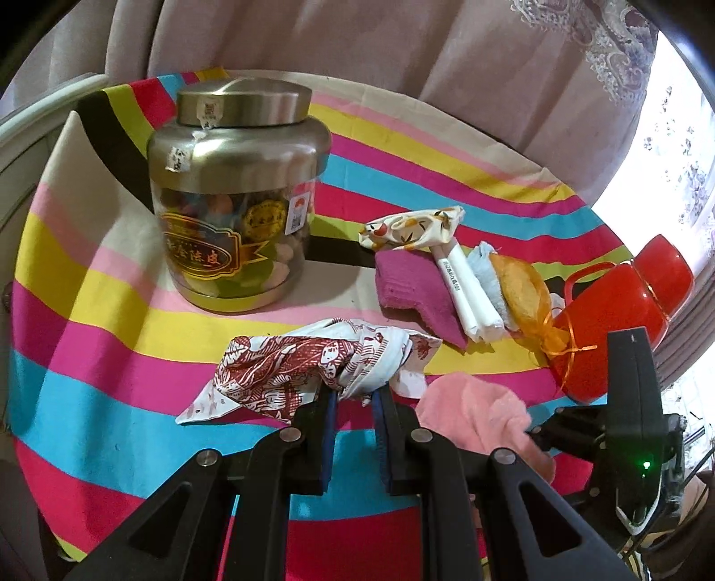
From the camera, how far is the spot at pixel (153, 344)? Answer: 17.3 cm
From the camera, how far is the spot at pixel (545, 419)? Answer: 22.8 cm
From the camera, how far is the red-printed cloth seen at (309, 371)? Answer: 11.0 cm
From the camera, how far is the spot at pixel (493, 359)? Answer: 26.2 cm
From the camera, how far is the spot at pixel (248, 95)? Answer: 11.0 cm
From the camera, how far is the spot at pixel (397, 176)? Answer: 43.2 cm
